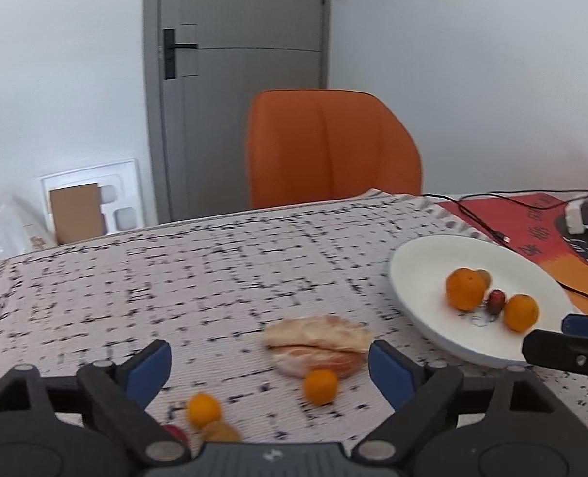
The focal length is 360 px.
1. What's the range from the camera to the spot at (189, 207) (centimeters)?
That's 171.0 centimeters.
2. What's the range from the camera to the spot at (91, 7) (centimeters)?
That's 112.1 centimeters.
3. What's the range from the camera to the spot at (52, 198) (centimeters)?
That's 134.5 centimeters.
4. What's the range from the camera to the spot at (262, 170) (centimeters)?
That's 69.4 centimeters.
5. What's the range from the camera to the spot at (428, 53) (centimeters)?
That's 108.8 centimeters.
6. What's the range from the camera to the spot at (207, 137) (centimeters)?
That's 160.6 centimeters.
